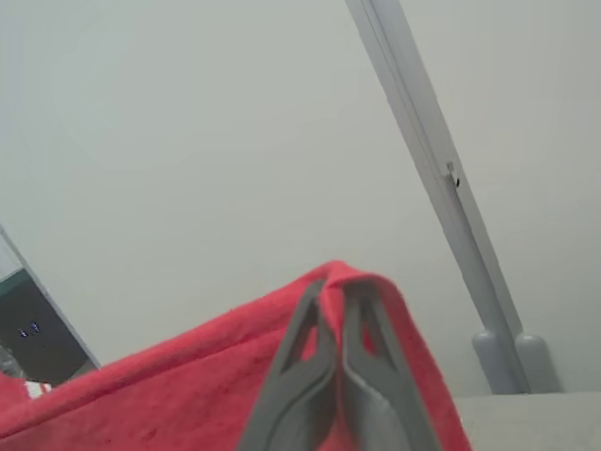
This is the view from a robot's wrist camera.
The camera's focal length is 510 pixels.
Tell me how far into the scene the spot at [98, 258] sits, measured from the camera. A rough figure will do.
106 centimeters.
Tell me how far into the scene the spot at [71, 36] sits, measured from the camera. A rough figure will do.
83 centimeters.
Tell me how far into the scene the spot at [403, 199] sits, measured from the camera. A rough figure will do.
68 centimeters.
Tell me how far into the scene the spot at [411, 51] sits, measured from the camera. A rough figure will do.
59 centimeters.
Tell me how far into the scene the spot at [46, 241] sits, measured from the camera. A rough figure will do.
113 centimeters.
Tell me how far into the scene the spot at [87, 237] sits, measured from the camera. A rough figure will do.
105 centimeters.
